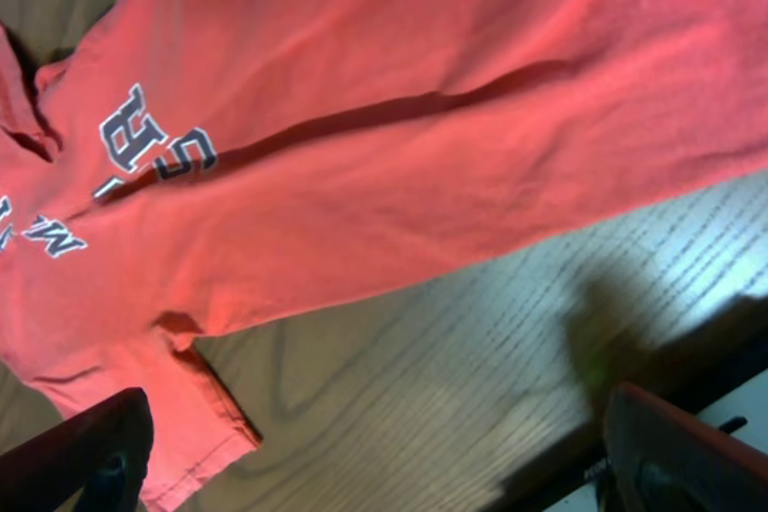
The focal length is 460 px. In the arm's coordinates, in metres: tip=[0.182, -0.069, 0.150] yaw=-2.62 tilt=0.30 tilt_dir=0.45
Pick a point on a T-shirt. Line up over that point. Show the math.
T-shirt: pixel (272, 155)
Spot straight below the gripper: (470, 202)
Offset right in the image: about -0.112 m
Offset up in the image: about 0.017 m
Image right, in the arm's axes = (cos(yaw), sin(yaw)) = (cos(-2.62), sin(-2.62)) = (-0.867, -0.498)
Image up, in the arm's axes = (-sin(yaw), cos(yaw)) = (0.498, -0.867)
Move = offset right * image right + offset up * image up = -0.112 * (-0.867, -0.498) + 0.017 * (0.498, -0.867) = (0.106, 0.041) m
New position = tip + move = (0.182, -0.069) + (0.106, 0.041) = (0.288, -0.028) m
Distance to move = sqrt(0.106^2 + 0.041^2) = 0.114 m
Lined up before the move (within 0.02 m)? 0.114 >= 0.02, so no
